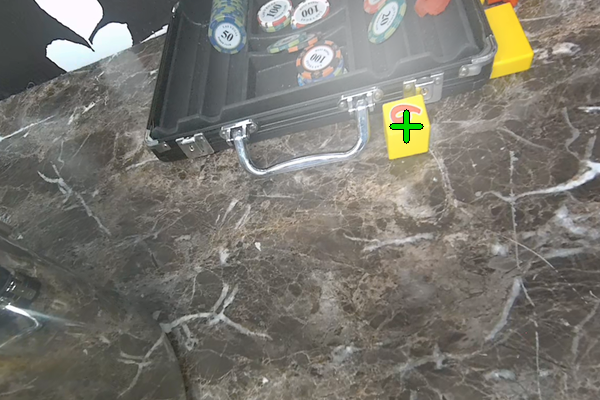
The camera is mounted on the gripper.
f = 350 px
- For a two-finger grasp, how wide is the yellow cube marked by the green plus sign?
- About 3.0 cm.
